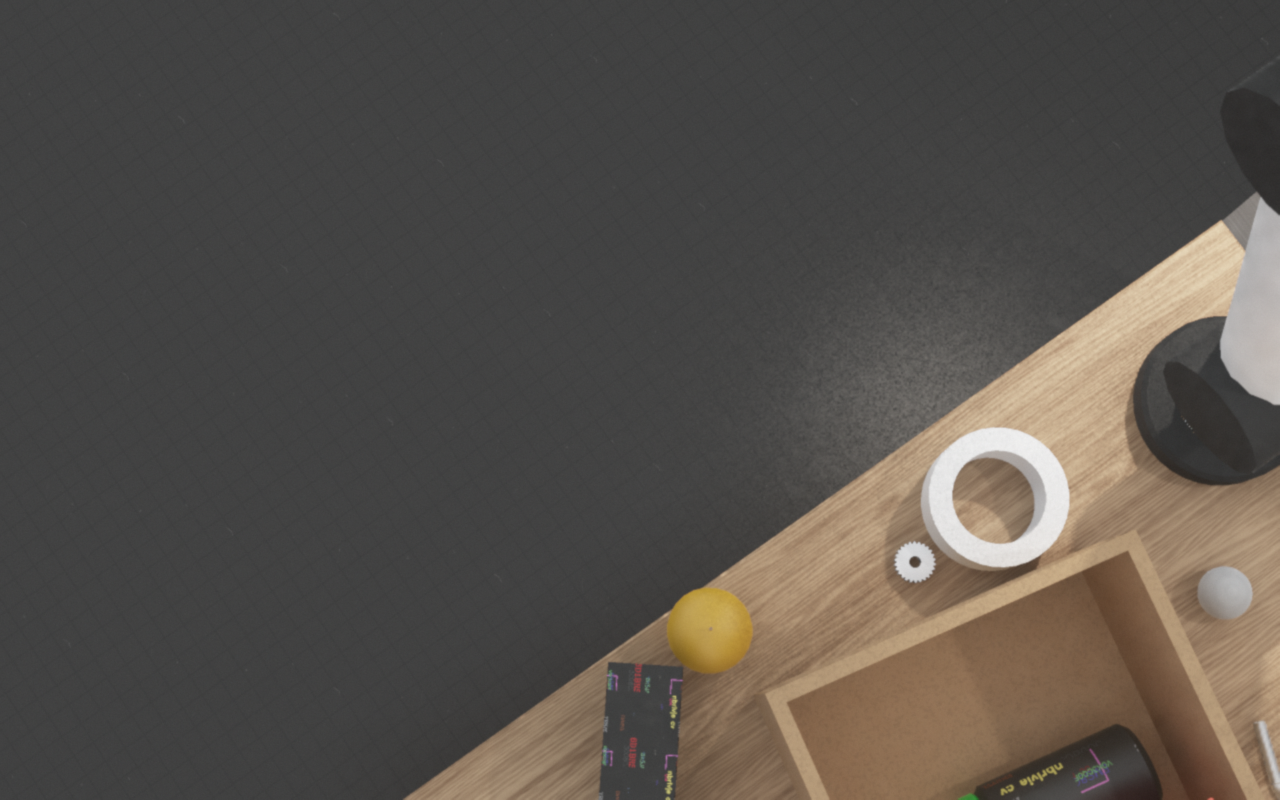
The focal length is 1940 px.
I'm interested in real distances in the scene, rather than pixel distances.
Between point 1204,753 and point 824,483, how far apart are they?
2.893 feet

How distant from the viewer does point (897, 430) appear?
7.596 feet

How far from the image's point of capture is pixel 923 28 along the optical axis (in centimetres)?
239.3

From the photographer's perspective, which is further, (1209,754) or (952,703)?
(952,703)

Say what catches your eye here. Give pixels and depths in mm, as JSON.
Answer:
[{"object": "ball", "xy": [1224, 593], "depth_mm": 1556}, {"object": "gear", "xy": [922, 558], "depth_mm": 1592}]

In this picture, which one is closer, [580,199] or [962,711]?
[962,711]

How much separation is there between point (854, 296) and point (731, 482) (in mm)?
270

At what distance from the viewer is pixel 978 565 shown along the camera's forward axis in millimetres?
1569

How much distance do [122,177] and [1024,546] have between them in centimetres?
130.2

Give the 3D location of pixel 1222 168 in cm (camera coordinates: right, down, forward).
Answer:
(70.8, -28.1, 236.3)

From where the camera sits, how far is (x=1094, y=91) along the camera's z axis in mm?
2379

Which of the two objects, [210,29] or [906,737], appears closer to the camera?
[906,737]

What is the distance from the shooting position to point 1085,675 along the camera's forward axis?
158.5cm

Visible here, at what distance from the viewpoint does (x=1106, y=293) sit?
2.34 meters

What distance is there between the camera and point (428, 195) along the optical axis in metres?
2.36

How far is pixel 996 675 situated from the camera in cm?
158.5

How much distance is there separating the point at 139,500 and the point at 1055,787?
1.23 meters

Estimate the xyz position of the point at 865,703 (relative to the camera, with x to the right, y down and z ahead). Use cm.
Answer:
(18.4, 24.7, 158.2)
